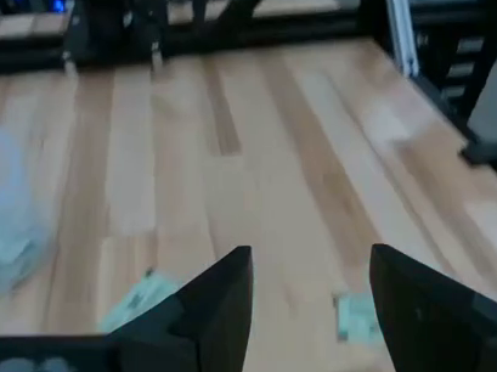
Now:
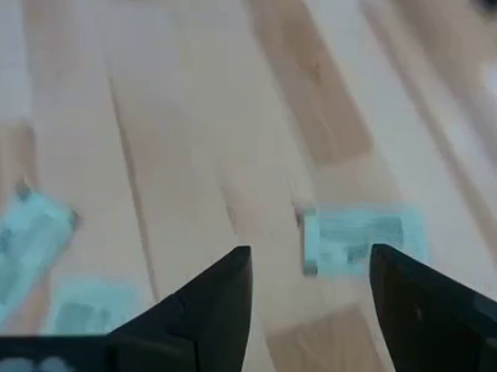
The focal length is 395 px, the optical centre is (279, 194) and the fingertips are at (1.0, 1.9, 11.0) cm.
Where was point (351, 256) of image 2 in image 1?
[372, 326]
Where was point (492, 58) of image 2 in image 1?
[476, 199]
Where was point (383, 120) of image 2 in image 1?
[395, 239]
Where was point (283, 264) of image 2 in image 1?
[323, 332]
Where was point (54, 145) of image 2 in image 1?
[169, 244]
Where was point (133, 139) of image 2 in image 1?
[220, 243]
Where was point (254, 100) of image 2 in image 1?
[304, 223]
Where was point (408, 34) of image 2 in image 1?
[413, 182]
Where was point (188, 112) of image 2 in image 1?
[258, 229]
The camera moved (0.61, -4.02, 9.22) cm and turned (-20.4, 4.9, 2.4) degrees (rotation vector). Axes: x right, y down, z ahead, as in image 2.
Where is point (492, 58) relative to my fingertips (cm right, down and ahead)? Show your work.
Same point in image 1: (476, 199)
Lens distortion: small
With the camera's turn undone = (476, 199) rotated by (20.4, -4.9, -2.4) degrees = (443, 47)
Parallax in x = 443 − 492 = -49 px
Pixels from centre = 443 − 279 = 164 px
Depth = (focal length × move right − pixels from centre × move ahead) ÷ parallax = (395 × 0.61 − 164 × 9.22) ÷ (-49) = (240.95 − 1512.08) ÷ (-49) = -1271.13 ÷ (-49) = 25.9 cm
Right of the camera ≈ 14.2 cm
Down from the camera ≈ -9.0 cm
Offset = (right, down, depth) − fingertips = (14.2, -9.0, 25.9) − (1.0, 1.9, 11.0) = (13.2, -10.9, 14.9) cm
Would closing now pinch that exact spot? no
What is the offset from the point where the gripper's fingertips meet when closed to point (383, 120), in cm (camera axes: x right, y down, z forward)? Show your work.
Same point in image 1: (395, 239)
Lens distortion: small
With the camera's turn undone = (395, 239) rotated by (20.4, -4.9, -2.4) degrees = (360, 92)
Parallax in y = 92 − 120 = -28 px
Pixels from centre = 92 − 194 = -102 px
Depth = (focal length × move down − pixels from centre × move ahead) ÷ parallax = (395 × (-4.02) − (-102) × 9.22) ÷ (-28) = (-1587.9 − (-940.44)) ÷ (-28) = -647.46 ÷ (-28) = 23.1 cm
Right of the camera = (x − centre x) × depth ÷ focal length = (383 − 279) × 23.1 ÷ 395 = 6.1 cm
Down from the camera = (y − centre y) × depth ÷ focal length = (120 − 194) × 23.1 ÷ 395 = -4.3 cm
Offset = (right, down, depth) − fingertips = (6.1, -4.3, 23.1) − (1.0, 1.9, 11.0) = (5.1, -6.2, 12.1) cm
Would closing now pinch that exact spot? no
